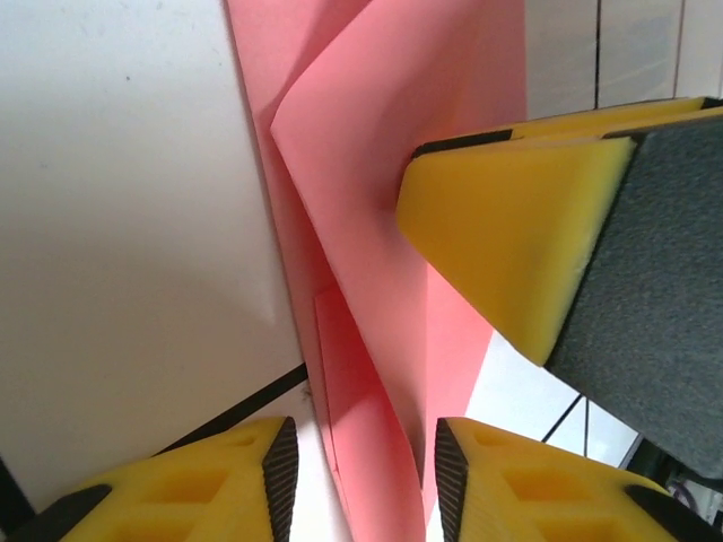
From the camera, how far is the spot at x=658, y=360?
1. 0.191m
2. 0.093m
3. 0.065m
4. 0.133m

3

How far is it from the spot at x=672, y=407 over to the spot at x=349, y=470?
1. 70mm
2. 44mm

1

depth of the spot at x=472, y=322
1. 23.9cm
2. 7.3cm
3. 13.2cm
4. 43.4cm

3

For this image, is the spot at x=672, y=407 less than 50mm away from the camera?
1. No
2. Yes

1

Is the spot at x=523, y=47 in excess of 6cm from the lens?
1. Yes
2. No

1

